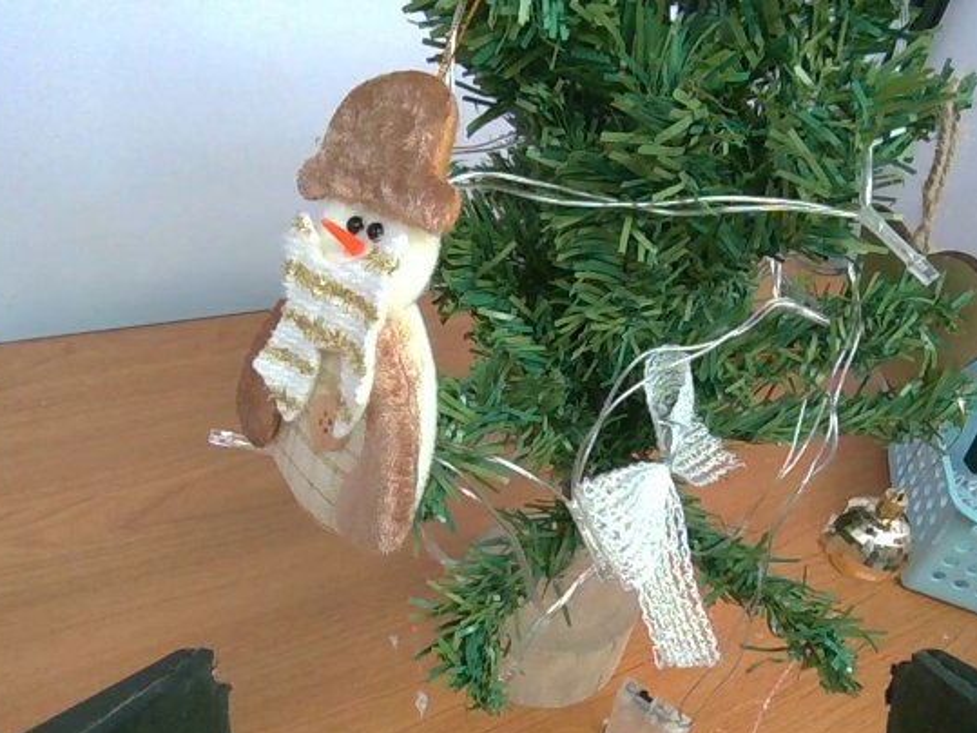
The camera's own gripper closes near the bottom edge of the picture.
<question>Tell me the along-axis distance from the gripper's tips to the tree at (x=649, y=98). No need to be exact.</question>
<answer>10 centimetres</answer>
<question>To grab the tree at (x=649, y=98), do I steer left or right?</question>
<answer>right</answer>
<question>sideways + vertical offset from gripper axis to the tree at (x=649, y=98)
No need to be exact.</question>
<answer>right: 2 centimetres, up: 7 centimetres</answer>
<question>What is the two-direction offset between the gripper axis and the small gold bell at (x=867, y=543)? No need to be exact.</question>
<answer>right: 13 centimetres, down: 10 centimetres</answer>
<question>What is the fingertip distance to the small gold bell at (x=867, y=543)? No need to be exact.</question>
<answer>25 centimetres</answer>
